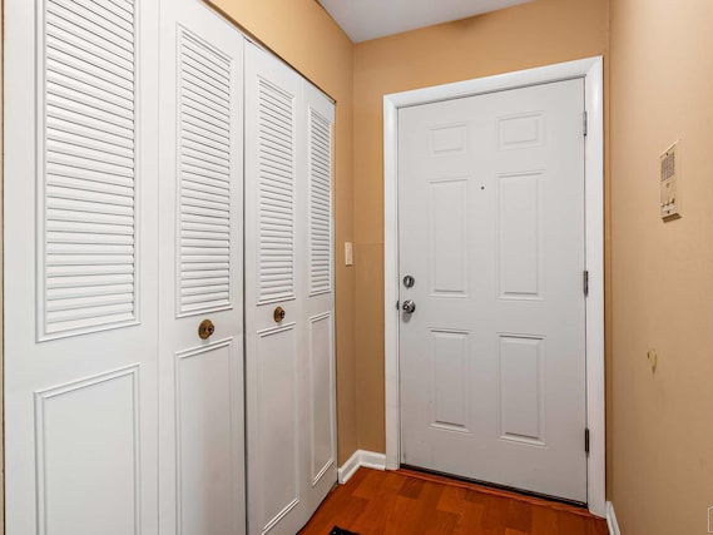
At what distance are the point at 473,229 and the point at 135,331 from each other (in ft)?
5.27

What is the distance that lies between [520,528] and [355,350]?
1.12 metres

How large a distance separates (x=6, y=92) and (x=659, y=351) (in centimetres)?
159

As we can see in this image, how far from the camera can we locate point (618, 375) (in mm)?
1658

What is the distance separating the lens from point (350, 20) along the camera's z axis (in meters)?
2.05

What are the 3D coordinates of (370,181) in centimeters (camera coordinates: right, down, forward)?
(8, -49, 224)

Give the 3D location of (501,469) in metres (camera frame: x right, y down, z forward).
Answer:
(0.73, 1.02, 2.03)

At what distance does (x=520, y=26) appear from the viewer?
193 cm

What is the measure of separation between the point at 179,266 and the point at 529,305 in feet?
5.26

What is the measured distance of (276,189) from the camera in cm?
159

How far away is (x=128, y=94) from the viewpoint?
3.26 ft

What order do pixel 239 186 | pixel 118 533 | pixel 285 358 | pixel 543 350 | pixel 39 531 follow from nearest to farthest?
pixel 39 531
pixel 118 533
pixel 239 186
pixel 285 358
pixel 543 350

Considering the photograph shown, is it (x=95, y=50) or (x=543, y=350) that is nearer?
(x=95, y=50)

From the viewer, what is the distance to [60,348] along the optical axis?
842 millimetres

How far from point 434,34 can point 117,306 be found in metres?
2.00

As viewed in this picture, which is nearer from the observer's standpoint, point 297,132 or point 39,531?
point 39,531

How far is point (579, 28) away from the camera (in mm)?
1841

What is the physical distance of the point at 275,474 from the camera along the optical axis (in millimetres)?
1569

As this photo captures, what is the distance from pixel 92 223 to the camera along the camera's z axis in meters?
0.91

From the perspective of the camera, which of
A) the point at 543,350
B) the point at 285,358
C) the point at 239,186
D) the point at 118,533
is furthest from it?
the point at 543,350

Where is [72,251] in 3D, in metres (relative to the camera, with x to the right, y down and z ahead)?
(-0.63, -0.04, 0.87)

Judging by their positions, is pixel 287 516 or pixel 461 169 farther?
pixel 461 169

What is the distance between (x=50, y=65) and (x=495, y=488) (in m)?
2.39
